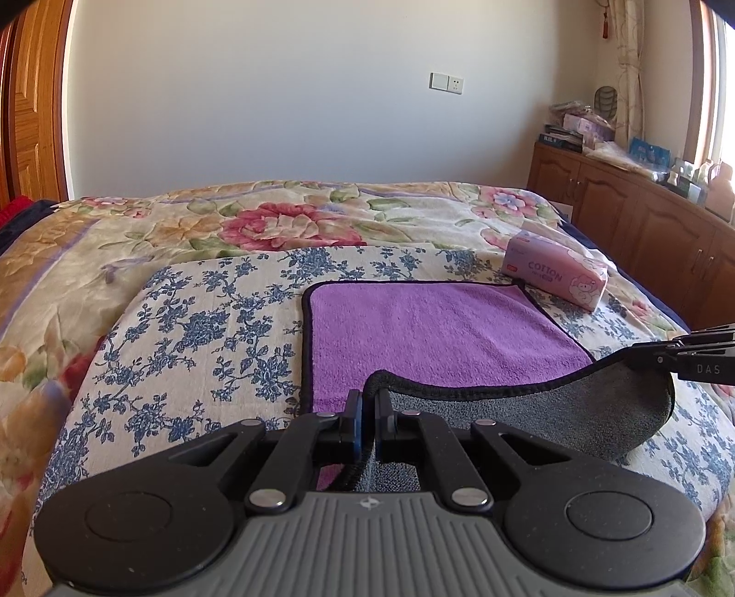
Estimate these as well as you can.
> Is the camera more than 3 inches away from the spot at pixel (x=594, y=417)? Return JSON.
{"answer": true}
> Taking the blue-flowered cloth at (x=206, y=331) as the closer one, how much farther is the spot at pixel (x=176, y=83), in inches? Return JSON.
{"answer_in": 31.5}
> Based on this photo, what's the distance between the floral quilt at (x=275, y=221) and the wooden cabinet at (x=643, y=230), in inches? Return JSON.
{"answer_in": 53.5}
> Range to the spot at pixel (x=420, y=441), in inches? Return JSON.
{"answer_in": 3.5}
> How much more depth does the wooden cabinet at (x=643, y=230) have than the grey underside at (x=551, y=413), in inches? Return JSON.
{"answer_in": 32.2}
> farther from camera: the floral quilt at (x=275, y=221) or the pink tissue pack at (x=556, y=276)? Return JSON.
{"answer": "floral quilt"}
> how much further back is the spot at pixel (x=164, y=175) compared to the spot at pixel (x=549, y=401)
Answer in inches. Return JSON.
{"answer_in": 44.8}
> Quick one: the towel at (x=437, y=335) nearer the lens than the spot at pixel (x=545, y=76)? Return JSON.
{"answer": true}
